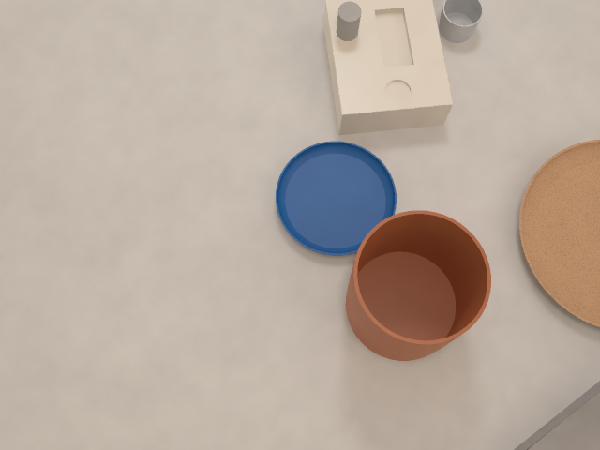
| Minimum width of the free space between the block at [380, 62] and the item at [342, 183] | 1.5 cm |
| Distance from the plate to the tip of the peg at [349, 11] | 4.3 cm |
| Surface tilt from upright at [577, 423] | 90 degrees |
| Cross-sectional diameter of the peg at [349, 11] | 2.8 cm |
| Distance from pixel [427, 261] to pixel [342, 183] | 14.2 cm |
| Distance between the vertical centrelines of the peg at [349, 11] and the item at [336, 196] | 20.4 cm |
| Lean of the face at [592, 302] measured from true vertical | 89 degrees |
